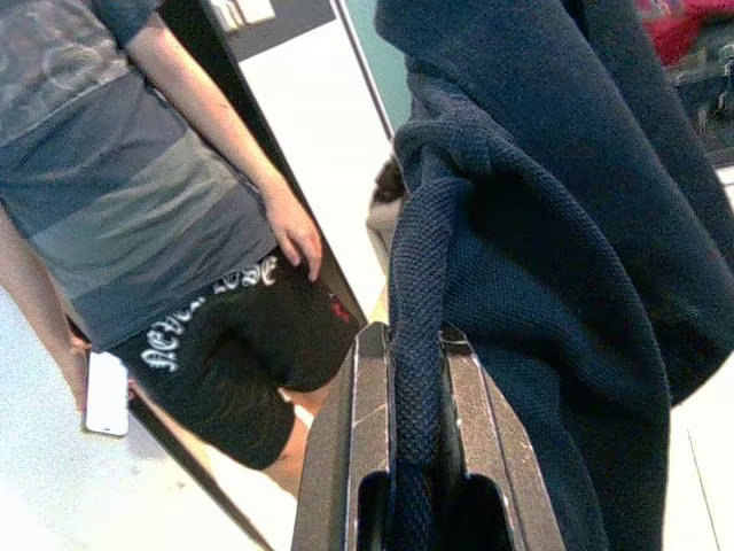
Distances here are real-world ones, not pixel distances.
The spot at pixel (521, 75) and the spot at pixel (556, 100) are 1 centimeter apart.
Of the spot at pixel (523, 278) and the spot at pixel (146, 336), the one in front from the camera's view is the spot at pixel (523, 278).
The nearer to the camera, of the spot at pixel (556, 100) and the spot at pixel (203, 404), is the spot at pixel (556, 100).
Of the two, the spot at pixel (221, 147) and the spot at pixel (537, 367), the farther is the spot at pixel (221, 147).
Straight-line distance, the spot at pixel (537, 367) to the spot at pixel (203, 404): 72 centimeters.
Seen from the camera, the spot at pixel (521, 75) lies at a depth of 11 centimeters.
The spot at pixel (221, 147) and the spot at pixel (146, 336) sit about 30 centimeters from each other.
